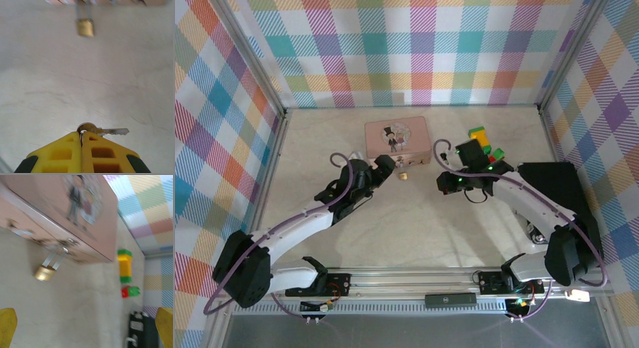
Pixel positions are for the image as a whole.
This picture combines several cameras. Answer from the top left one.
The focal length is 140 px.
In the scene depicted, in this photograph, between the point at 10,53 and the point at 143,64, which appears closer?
the point at 143,64

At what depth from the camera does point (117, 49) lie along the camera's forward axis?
233mm

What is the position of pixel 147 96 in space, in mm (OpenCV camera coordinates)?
(88, 15, 210)

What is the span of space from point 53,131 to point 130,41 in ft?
0.69

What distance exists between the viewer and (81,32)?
0.25m

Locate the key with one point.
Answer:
(110,131)

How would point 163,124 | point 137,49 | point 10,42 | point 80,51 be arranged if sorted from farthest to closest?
1. point 10,42
2. point 80,51
3. point 137,49
4. point 163,124

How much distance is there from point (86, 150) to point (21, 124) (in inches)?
11.10

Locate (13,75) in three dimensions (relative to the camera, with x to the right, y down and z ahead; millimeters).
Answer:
(-173, -26, 327)

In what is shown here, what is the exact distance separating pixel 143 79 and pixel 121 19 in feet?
0.34

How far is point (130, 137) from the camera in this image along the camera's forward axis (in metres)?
0.21

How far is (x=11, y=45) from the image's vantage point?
0.34m

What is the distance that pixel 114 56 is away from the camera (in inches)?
9.21

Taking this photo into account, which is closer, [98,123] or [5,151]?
[98,123]

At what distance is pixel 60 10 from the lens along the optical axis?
28.5 cm

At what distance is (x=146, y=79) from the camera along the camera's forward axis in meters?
0.21

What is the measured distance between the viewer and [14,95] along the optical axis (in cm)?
32.1

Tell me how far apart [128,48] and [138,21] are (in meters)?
0.04
